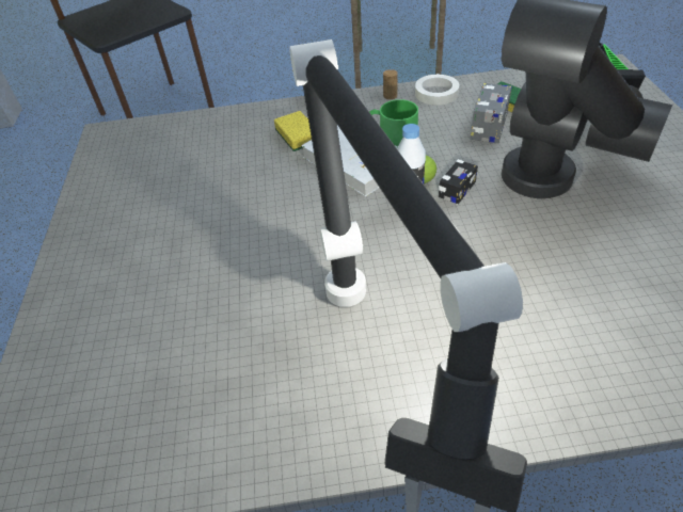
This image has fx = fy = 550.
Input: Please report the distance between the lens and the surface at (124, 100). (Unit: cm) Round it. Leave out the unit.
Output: 227
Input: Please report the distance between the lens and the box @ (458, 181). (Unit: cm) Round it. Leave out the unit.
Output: 107
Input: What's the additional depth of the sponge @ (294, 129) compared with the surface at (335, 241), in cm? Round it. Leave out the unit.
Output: 43
